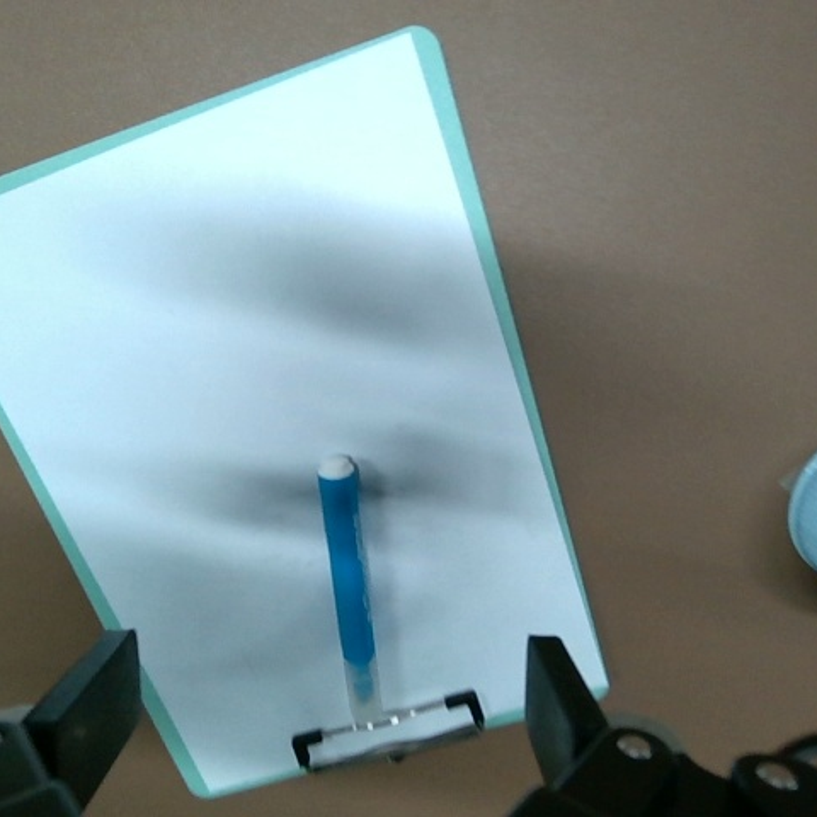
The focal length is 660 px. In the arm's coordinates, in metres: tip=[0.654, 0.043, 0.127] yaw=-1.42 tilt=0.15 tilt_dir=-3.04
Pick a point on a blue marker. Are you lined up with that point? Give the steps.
Blue marker: pixel (337, 475)
Spot straight below the gripper: (355, 479)
Gap right in the image ≈ -0.007 m
Gap up in the image ≈ 0.002 m
Image right, in the arm's axes = (cos(yaw), sin(yaw)) = (cos(-1.42), sin(-1.42)) = (0.150, -0.989)
Image up, in the arm's axes = (-sin(yaw), cos(yaw)) = (0.989, 0.150)
Move = gap right × image right + gap up × image up = -0.007 × (0.150, -0.989) + 0.002 × (0.989, 0.150) = (0.001, 0.007) m
Goal = tip + move = (0.654, 0.043) + (0.001, 0.007) = (0.655, 0.050) m
Length of the move = √(0.001² + 0.007²) = 0.007 m
Lined up (within 0.02 m)? 0.007 < 0.02, so yes
